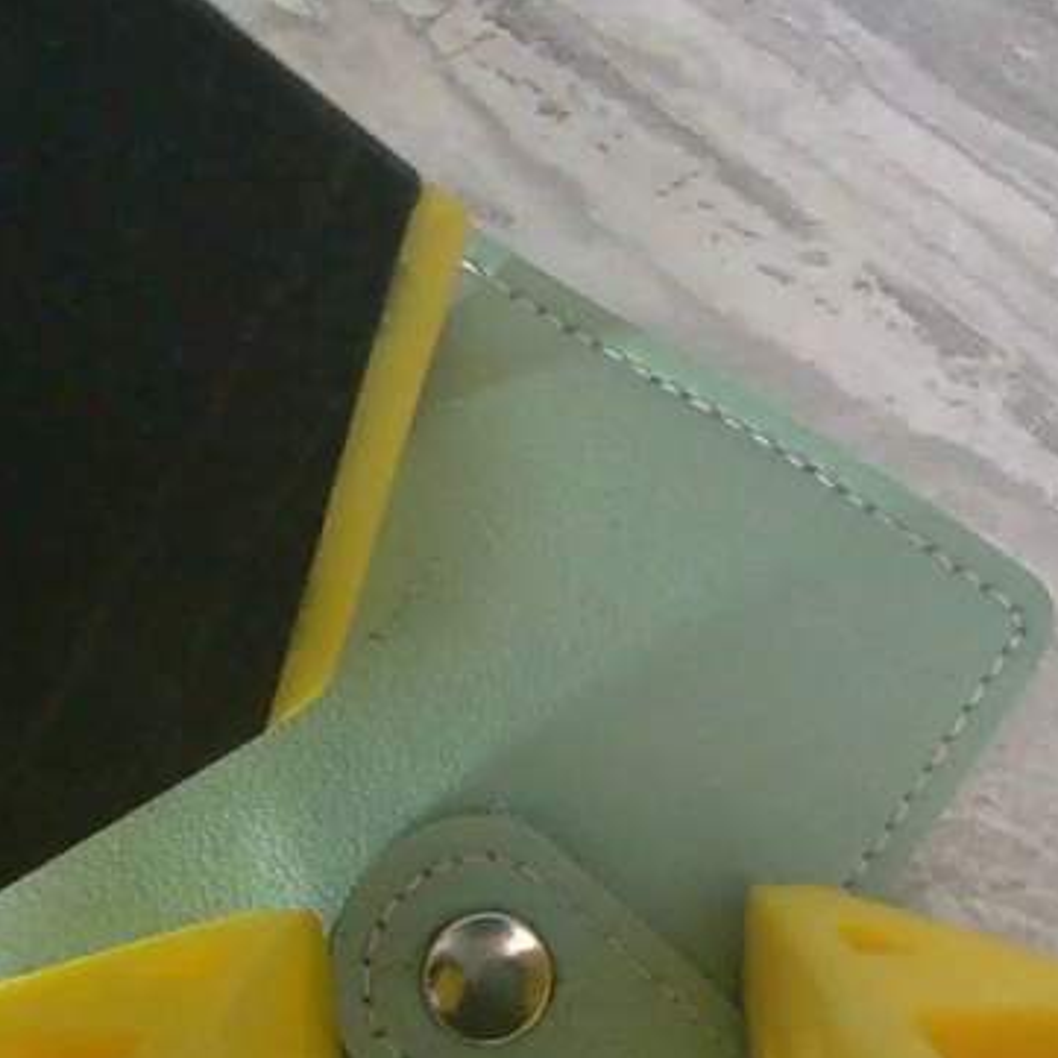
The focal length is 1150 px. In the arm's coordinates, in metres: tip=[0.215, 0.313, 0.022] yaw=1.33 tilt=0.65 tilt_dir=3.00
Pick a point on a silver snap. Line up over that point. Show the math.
Silver snap: pixel (487, 974)
Going straight down, the gripper lands at: (526, 944)
Gap right in the picture: about -0.004 m
Gap up in the picture: about -0.002 m
Picture right, in the arm's axes = (cos(yaw), sin(yaw)) = (cos(1.33), sin(1.33)) = (0.238, 0.971)
Picture up, in the arm's axes = (-sin(yaw), cos(yaw)) = (-0.971, 0.238)
Move = gap right * picture right + gap up * picture up = -0.004 * (0.238, 0.971) + (-0.002) * (-0.971, 0.238) = (0.001, -0.004) m
New position = tip + move = (0.215, 0.313) + (0.001, -0.004) = (0.216, 0.309) m
Distance to move = sqrt(0.001^2 + (-0.004)^2) = 0.004 m
Lined up to begin with (within 0.02 m)? 0.004 < 0.02, so yes
